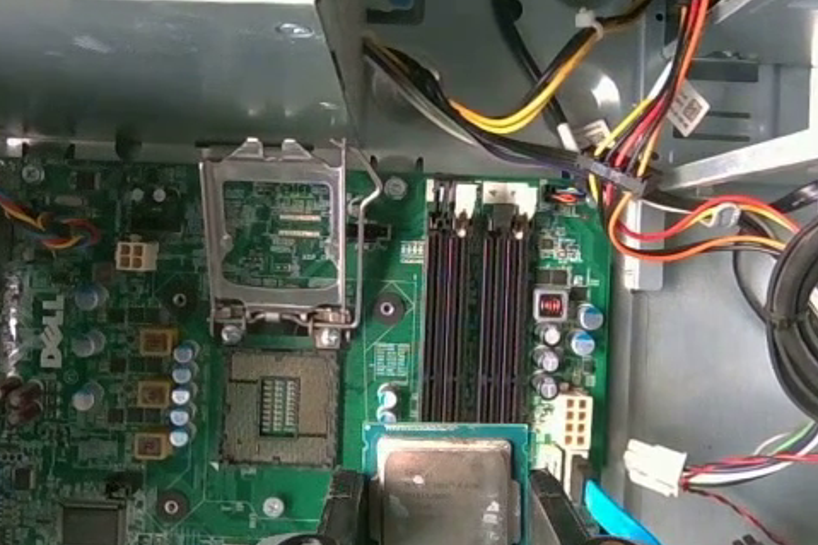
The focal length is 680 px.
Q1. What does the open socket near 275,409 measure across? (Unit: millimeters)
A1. I'd say 41 millimeters.

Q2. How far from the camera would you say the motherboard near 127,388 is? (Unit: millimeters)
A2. 241 millimeters.

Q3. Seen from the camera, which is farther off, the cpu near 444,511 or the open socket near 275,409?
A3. I think the open socket.

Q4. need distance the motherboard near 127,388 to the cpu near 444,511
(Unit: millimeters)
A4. 140 millimeters

